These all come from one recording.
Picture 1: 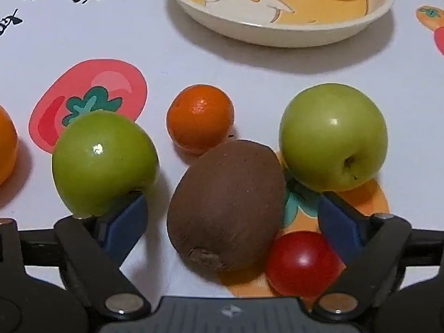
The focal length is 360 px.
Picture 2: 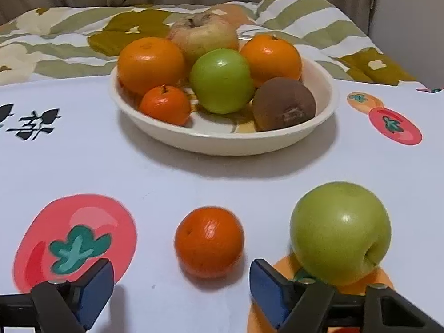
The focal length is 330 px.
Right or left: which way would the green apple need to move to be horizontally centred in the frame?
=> left
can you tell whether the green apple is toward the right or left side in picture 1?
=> right
